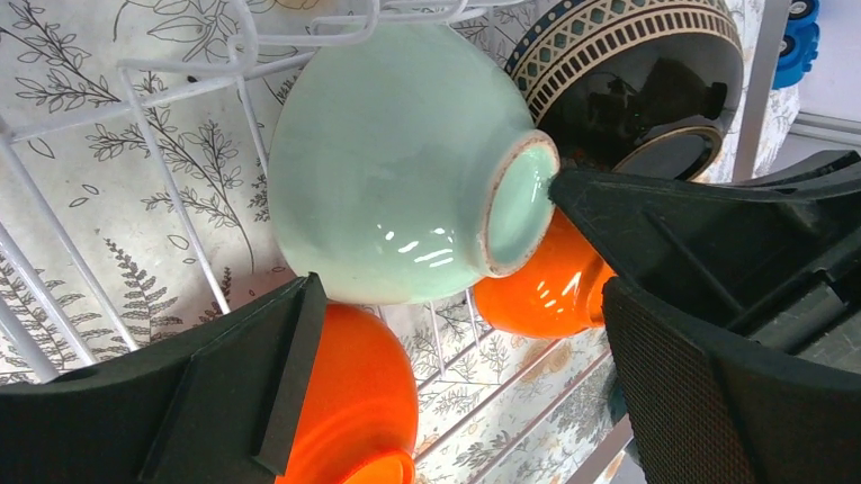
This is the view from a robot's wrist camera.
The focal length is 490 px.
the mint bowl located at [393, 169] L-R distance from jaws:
0.020 meters to the left
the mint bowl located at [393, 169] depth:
0.151 meters
